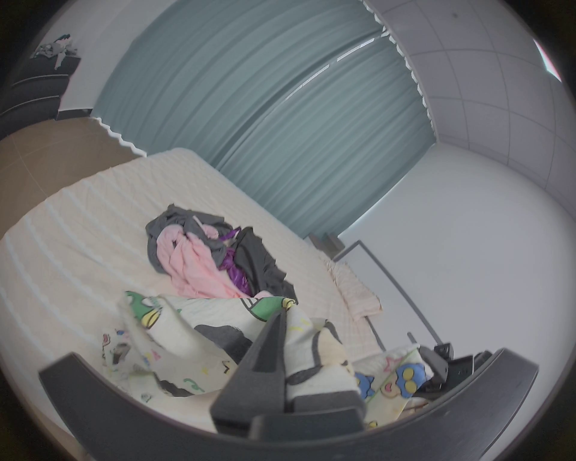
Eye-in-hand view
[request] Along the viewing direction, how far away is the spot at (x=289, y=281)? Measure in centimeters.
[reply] 77.6
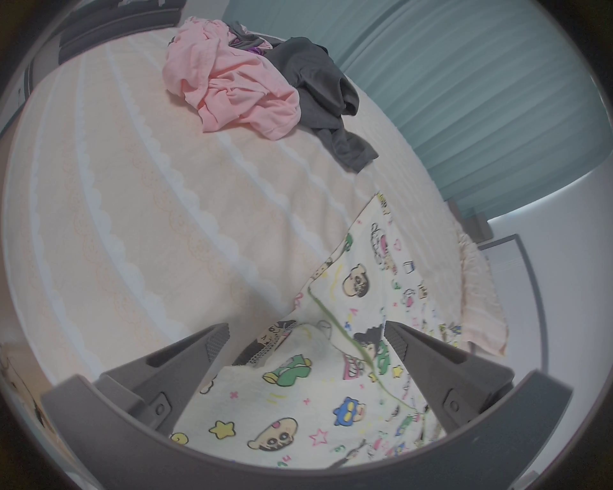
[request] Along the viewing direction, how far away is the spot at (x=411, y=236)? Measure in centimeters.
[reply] 34.4
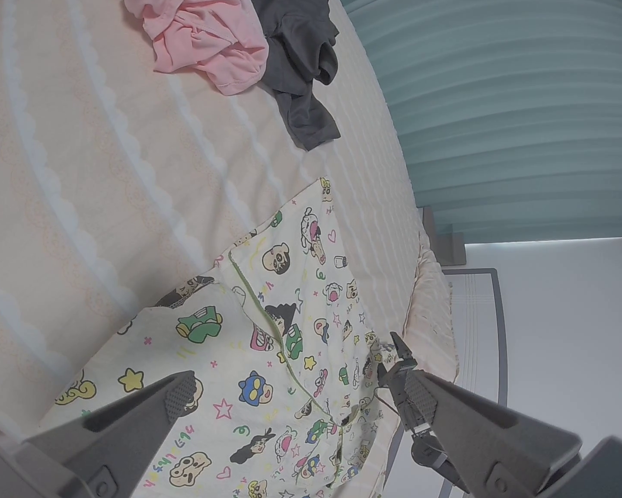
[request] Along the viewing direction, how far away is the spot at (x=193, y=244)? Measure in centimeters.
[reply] 19.9
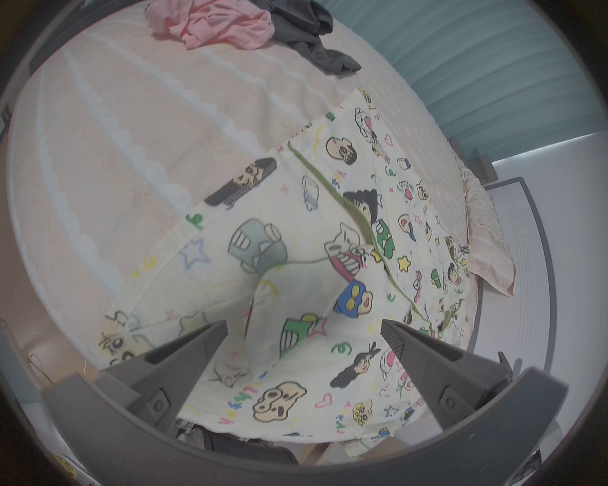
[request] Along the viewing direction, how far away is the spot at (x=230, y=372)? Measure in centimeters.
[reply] 9.4
